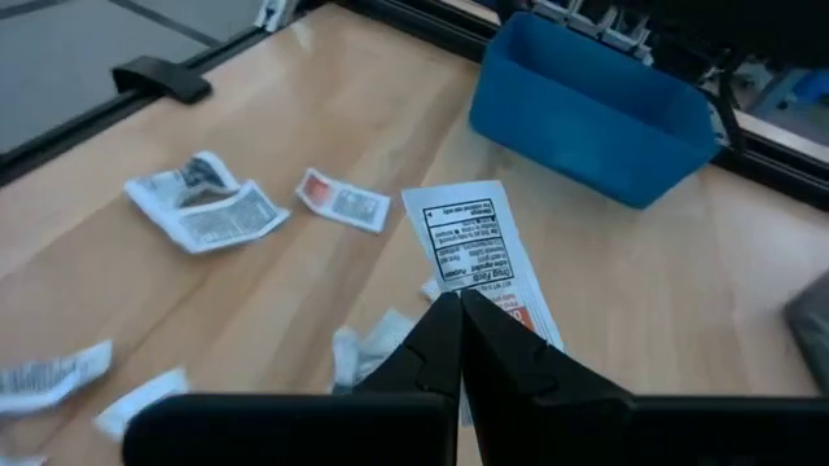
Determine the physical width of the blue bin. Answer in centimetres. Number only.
17.5
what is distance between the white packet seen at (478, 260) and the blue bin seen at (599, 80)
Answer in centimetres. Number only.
34.6
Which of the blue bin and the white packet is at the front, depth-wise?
white packet
